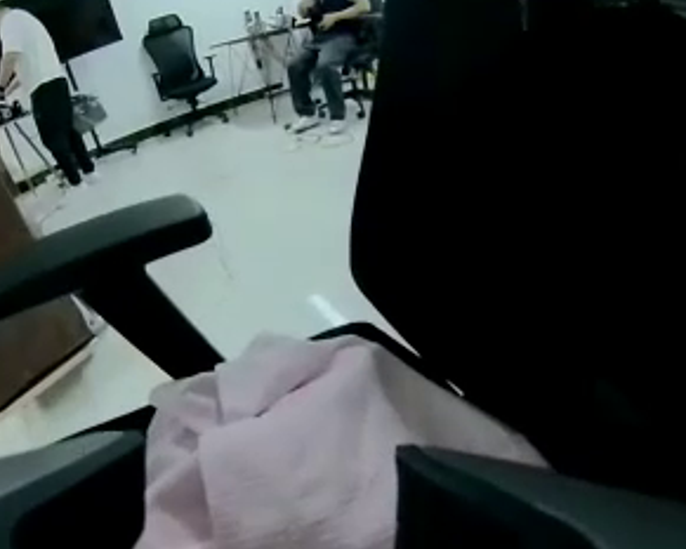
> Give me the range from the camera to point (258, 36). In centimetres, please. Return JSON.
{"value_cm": 246.4}
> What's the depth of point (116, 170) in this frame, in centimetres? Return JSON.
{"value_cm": 251.9}
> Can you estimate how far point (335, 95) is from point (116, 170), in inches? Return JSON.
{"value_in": 74.6}
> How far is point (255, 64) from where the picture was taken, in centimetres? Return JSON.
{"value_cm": 365.9}
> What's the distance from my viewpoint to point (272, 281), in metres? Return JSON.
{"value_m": 1.227}
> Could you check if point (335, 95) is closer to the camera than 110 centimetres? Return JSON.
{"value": false}
